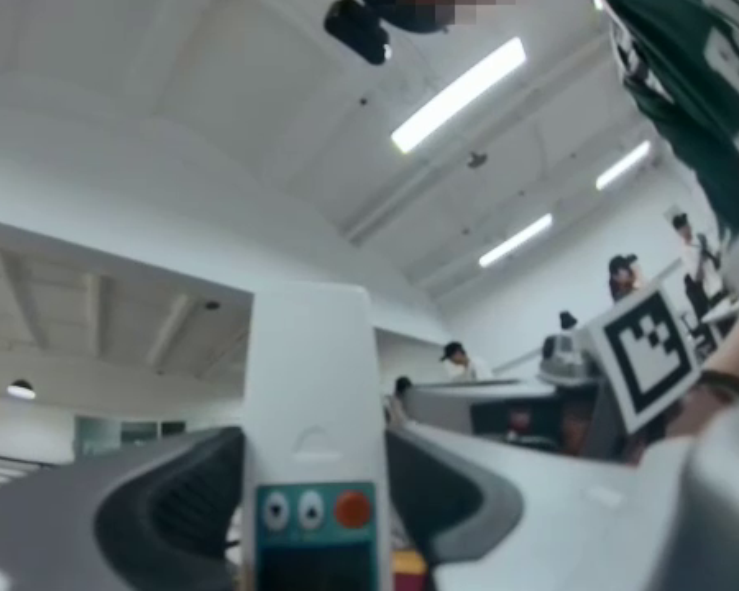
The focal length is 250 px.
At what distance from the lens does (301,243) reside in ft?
7.521

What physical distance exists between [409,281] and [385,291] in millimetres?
1246

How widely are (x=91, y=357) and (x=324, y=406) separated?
713.5 centimetres

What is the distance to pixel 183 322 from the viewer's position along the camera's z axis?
3.741 m

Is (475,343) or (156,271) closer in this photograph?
(156,271)

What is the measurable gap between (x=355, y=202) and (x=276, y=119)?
138.3 centimetres

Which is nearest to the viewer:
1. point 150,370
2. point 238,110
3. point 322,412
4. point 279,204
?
point 322,412

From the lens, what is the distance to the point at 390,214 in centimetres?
316.7

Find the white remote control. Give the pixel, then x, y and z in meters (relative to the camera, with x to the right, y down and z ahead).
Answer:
[311, 442], at (-0.019, 0.054, 0.080)

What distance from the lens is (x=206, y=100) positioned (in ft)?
5.018

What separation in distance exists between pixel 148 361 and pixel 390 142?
6.805m

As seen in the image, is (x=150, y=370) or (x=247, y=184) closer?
(x=247, y=184)

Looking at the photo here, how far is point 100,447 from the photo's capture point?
2884 mm

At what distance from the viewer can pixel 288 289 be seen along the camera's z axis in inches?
4.16

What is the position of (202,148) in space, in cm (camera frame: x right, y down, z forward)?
(-147.2, -141.4, 177.9)

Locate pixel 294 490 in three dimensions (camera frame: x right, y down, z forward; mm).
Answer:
(-23, 70, 71)

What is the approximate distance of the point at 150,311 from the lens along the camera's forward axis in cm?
325.1

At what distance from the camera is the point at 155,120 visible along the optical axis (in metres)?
1.400
